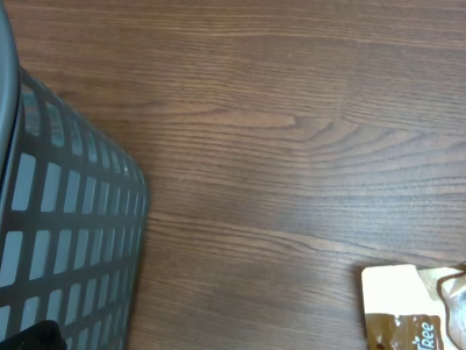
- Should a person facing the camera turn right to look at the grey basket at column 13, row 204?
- Yes.
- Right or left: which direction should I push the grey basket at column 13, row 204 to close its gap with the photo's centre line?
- Right.
